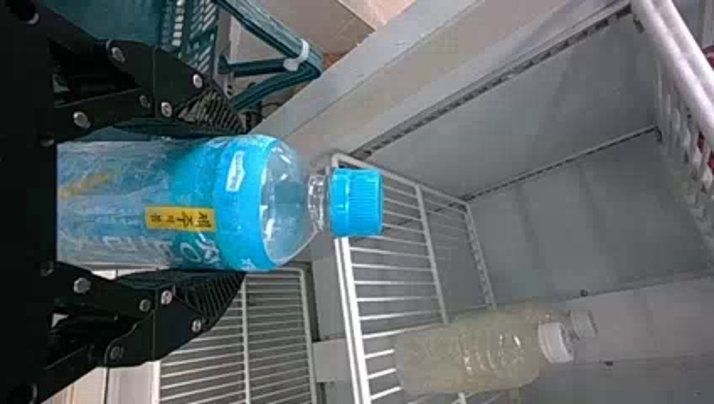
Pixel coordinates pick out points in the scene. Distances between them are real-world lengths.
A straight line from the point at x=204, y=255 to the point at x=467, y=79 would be 26.4 cm long.
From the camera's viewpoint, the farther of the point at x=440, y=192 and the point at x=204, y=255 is the point at x=440, y=192.
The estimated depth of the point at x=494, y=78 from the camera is 31.9 cm.
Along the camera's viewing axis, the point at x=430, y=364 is 33.8 cm out.
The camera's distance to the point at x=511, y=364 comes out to 30.1 cm.
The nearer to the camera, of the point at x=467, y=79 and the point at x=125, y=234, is the point at x=125, y=234.
